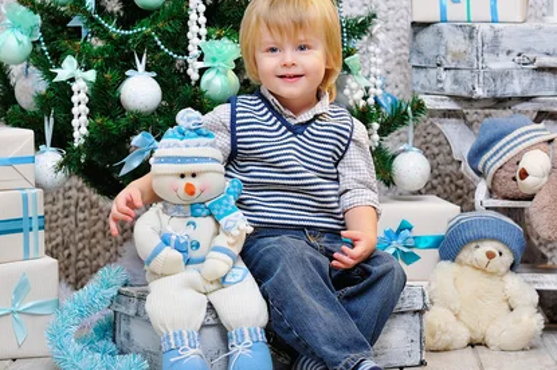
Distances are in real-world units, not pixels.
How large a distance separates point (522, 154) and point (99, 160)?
3.06 ft

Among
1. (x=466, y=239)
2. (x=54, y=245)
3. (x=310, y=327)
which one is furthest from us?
(x=54, y=245)

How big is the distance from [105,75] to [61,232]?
77 centimetres

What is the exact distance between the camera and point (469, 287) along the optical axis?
252 cm

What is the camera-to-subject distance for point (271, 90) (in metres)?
2.34

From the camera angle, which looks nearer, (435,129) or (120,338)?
(120,338)

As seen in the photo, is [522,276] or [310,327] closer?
[310,327]

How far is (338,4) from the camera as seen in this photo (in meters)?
2.68

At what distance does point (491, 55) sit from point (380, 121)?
0.32 m

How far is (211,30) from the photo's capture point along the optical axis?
8.24 feet

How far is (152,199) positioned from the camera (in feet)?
7.62

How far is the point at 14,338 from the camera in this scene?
7.90ft

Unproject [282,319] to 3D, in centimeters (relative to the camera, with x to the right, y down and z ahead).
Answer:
(1, 25, 218)

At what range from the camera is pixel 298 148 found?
2.34 meters

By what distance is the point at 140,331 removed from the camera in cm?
229

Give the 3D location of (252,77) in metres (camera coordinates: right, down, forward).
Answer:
(-0.05, -0.22, 2.39)

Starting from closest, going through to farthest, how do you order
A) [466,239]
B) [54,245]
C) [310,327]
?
[310,327]
[466,239]
[54,245]

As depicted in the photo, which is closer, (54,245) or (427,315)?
(427,315)

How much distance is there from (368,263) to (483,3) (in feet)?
2.65

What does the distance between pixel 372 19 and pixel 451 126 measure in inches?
14.4

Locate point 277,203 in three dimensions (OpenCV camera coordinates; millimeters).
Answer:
(-3, 36, 2334)

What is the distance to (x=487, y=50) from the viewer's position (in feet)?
8.91

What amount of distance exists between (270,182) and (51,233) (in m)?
0.96
